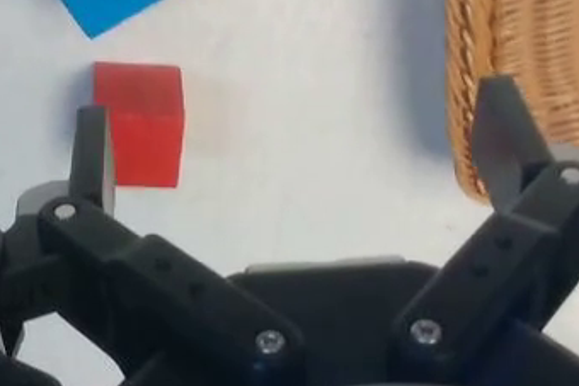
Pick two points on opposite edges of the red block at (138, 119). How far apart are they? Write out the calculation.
Real size ~ 6.7 cm
Endpoints: (138, 65), (138, 186)
Size in pixels = 186 - 65 = 121 px
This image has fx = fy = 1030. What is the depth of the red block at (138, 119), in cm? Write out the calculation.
Distance = focal length * real size / size in pixels = 1030 * 6.7 / 121 = 57.0 cm
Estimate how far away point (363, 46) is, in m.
0.573
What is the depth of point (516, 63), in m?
0.566
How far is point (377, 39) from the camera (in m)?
0.571
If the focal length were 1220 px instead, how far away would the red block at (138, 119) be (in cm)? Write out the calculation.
Distance = focal length * real size / size in pixels = 1220 * 6.7 / 121 = 67.6 cm
